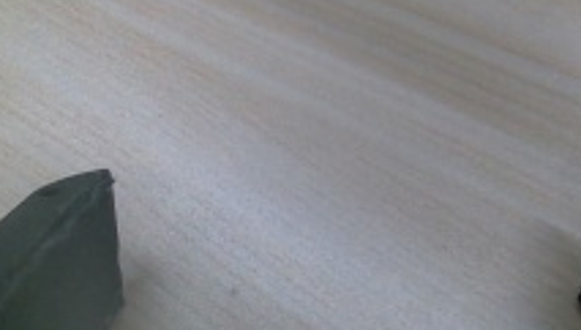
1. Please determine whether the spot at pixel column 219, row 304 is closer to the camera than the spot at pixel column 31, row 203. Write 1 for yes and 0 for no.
0
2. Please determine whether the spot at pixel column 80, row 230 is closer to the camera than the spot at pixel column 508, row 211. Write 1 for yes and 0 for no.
1
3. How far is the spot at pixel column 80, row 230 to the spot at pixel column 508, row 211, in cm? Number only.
7.4
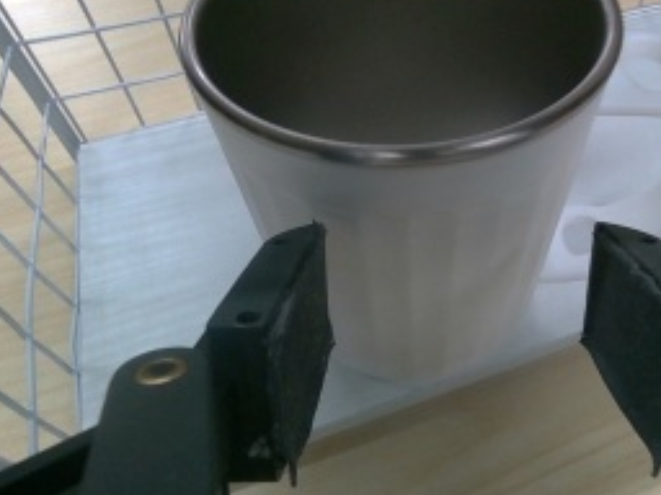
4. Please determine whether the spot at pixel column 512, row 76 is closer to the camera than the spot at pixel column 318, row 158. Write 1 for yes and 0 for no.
0
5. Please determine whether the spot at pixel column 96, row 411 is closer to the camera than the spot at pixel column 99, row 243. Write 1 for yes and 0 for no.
1
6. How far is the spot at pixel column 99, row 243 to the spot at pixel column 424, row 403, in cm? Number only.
13.1
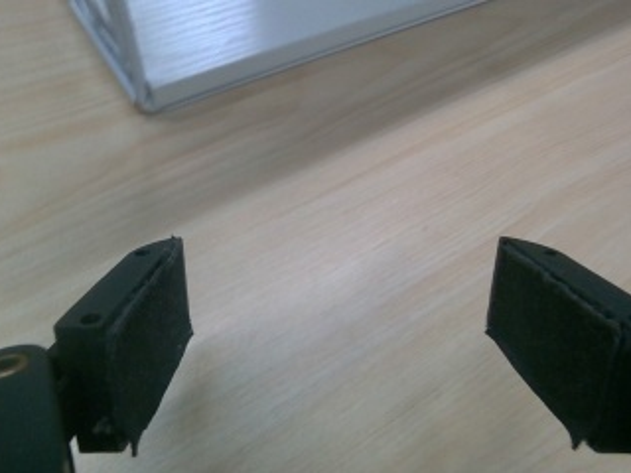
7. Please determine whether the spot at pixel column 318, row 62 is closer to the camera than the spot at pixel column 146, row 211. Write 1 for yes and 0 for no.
0
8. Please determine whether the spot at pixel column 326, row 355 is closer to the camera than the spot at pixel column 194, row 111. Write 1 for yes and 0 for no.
1
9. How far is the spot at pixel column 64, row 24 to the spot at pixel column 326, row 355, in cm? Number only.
18.2
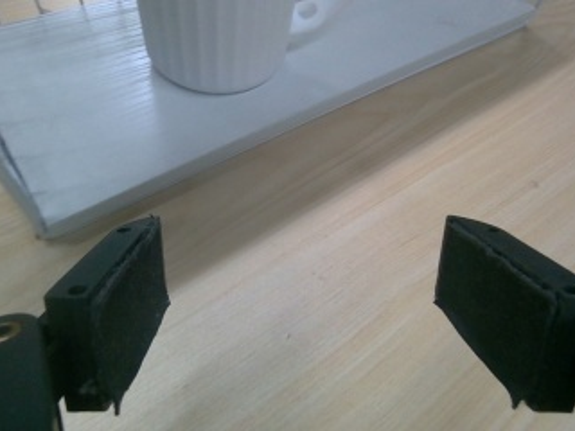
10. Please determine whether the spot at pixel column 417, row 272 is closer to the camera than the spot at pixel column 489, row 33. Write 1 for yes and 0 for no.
1
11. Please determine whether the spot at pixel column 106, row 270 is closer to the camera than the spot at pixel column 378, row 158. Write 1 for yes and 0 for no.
1
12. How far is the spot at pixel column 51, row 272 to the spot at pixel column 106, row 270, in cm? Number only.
11.3
